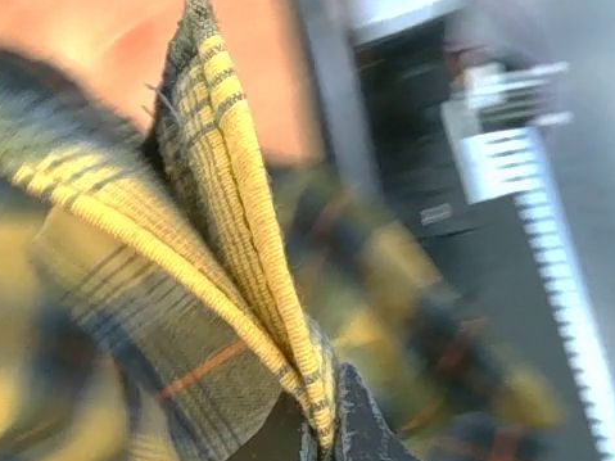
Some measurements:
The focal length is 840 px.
I want to know how far the point at (x=483, y=432) is from the camera. Measure in m. Return JSON.
=> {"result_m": 0.451}
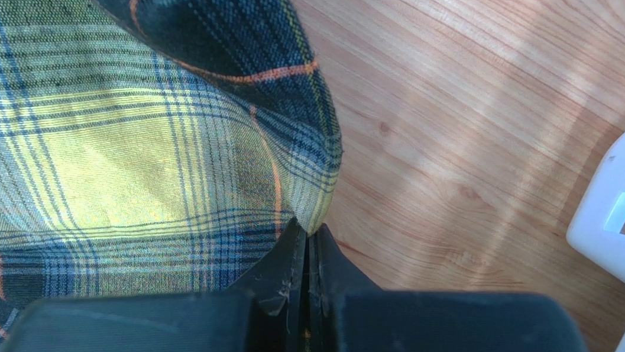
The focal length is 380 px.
I want to know how far the point at (x=554, y=123) is from the camera. Measure in m. Return JSON.
=> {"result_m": 0.156}
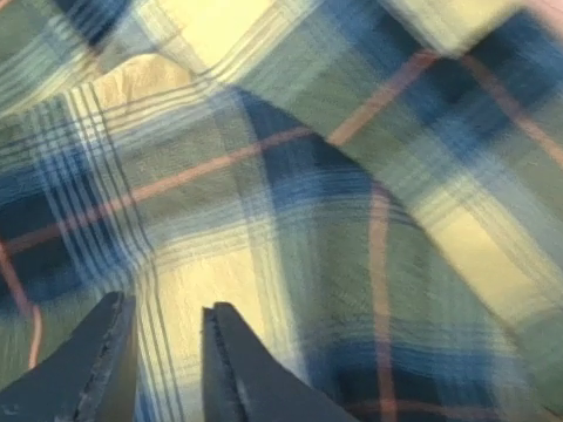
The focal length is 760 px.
I want to know how far the point at (x=286, y=216) is from the camera. Measure in m. Return JSON.
=> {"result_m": 0.294}
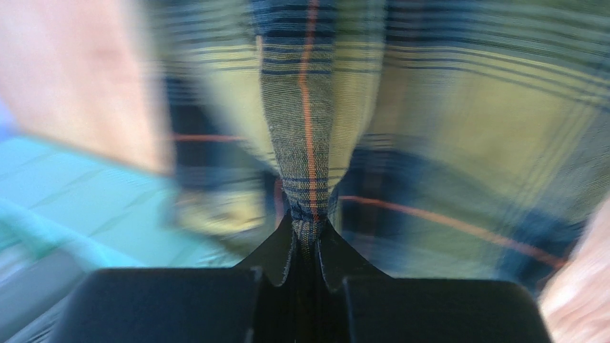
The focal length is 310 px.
I want to know how far the point at (x=102, y=75) is from the camera. Measure in m. Return JSON.
=> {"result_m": 0.242}
